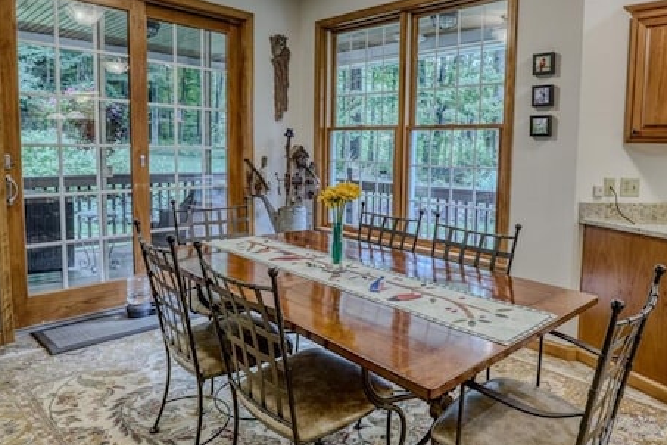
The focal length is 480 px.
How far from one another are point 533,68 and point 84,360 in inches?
131

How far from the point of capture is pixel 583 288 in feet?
9.59

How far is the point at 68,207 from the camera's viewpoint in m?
3.68

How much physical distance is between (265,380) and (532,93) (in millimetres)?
2422

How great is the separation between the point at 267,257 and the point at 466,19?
7.61 ft

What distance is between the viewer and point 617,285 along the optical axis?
2.72 meters

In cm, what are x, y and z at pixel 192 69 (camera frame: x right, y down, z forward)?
(-119, -130, 413)

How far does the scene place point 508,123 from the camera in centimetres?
316

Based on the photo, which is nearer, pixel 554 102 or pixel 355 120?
pixel 554 102

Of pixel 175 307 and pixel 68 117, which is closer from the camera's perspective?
pixel 175 307

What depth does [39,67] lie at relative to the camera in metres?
3.44

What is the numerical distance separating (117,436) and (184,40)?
9.96 ft

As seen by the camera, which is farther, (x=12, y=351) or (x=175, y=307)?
(x=12, y=351)

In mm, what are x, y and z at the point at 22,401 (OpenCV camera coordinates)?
(-1568, 901, 2670)

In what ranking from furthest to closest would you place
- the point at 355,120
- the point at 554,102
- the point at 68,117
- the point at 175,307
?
1. the point at 355,120
2. the point at 68,117
3. the point at 554,102
4. the point at 175,307

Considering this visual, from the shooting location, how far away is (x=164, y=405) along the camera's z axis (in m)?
2.39

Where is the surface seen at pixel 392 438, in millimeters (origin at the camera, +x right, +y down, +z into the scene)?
(279, 989, 2280)

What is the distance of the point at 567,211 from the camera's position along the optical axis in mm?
2908

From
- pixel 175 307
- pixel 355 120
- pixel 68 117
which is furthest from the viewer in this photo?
pixel 355 120

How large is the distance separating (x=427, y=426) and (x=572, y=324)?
1.31m

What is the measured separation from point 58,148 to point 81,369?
61.9 inches

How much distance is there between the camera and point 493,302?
1.82 metres

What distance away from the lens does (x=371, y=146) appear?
4.27m
